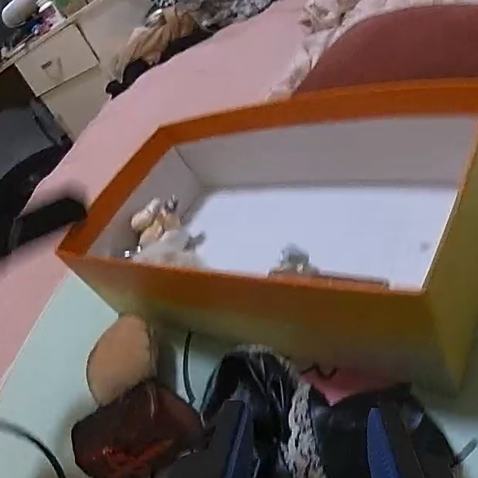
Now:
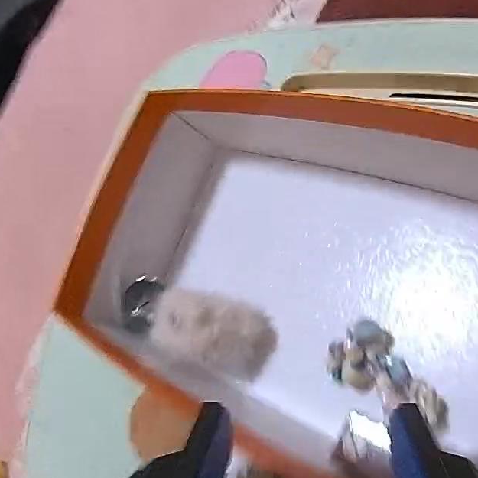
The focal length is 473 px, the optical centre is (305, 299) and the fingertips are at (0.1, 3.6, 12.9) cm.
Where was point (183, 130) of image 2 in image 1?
[179, 164]
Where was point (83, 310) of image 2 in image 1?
[88, 251]
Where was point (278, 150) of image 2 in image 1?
[247, 179]
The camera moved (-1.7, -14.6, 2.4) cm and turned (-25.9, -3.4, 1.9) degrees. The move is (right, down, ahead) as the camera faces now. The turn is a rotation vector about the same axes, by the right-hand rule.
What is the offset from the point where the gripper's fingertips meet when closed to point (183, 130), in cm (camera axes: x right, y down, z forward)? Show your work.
Same point in image 1: (179, 164)
Lens distortion: large, but it has little effect on this depth
Corrected for the turn = (179, 164) rotated by (25.9, 3.4, -1.9) degrees = (168, -113)
Disparity in y = -113 - 130 = -243 px
Pixels from centre = -113 - 299 = -412 px
Depth = (focal length * move down - pixels from centre * move ahead) / disparity = (473 * (-14.6) - (-412) * 2.4) / (-243) = (-6905.8 - (-988.8)) / (-243) = -5917 / (-243) = 24.3 cm
Right of the camera ≈ -6.8 cm
Down from the camera ≈ -9.4 cm
Offset = (right, down, depth) - fingertips = (-6.8, -9.4, 24.3) - (0.1, 3.6, 12.9) = (-6.9, -13.0, 11.4) cm
Is that point where the fingertips would close? no
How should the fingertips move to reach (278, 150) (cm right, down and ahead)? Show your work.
Same point in image 1: (247, 179)
Lens distortion: small
Corrected for the turn = (247, 179) rotated by (25.9, 3.4, -1.9) degrees = (255, -95)
Disparity in y = -95 - 150 = -245 px
Pixels from centre = -95 - 299 = -394 px
Depth = (focal length * move down - pixels from centre * move ahead) / disparity = (473 * (-14.6) - (-394) * 2.4) / (-245) = (-6905.8 - (-945.6)) / (-245) = -5960.2 / (-245) = 24.3 cm
Right of the camera ≈ -1.5 cm
Down from the camera ≈ -7.9 cm
Offset = (right, down, depth) - fingertips = (-1.5, -7.9, 24.3) - (0.1, 3.6, 12.9) = (-1.6, -11.5, 11.4) cm
Is that point where the fingertips would close? no
